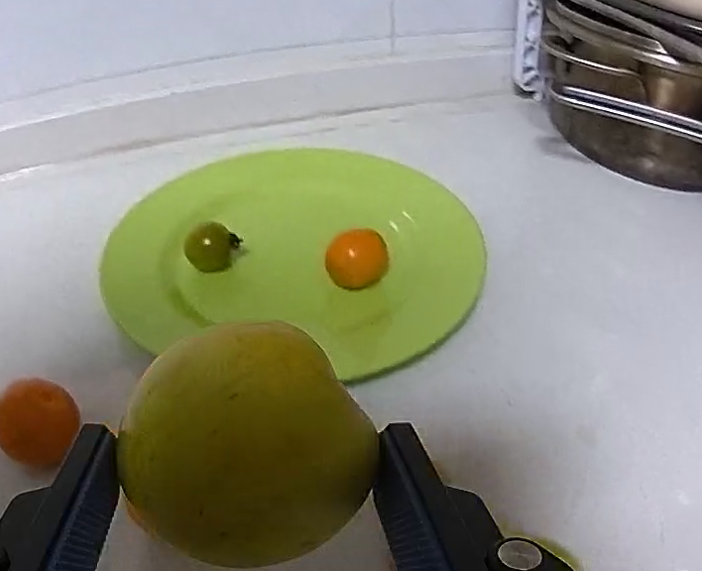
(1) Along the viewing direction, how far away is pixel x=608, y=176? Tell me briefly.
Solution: Roughly 0.446 m from the viewpoint.
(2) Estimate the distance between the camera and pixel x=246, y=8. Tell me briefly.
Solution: Looks like 0.459 m.
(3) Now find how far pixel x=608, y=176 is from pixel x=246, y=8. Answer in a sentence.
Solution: It comes to 0.319 m.
